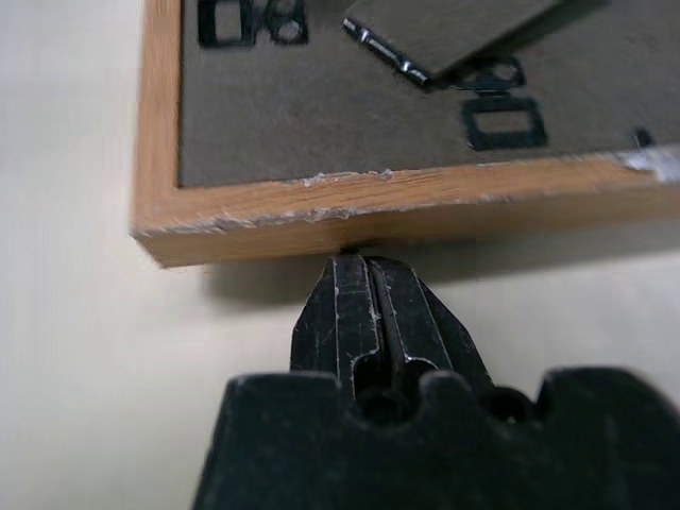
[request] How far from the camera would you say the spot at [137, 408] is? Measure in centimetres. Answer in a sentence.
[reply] Looking through the camera, the spot at [137, 408] is about 9.9 centimetres away.
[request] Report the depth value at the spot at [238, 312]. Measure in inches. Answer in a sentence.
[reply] The spot at [238, 312] lies at roughly 4.2 inches from the camera.
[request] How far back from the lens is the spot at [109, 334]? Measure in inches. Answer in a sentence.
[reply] The spot at [109, 334] has a depth from the camera of 4.1 inches.
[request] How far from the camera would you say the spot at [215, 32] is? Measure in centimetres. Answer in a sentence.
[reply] The distance from the camera to the spot at [215, 32] is 11.7 centimetres.
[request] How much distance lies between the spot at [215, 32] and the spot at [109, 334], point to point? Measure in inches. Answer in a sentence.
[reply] The spot at [215, 32] and the spot at [109, 334] are 3.4 inches apart.
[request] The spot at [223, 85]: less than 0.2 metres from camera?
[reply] Yes
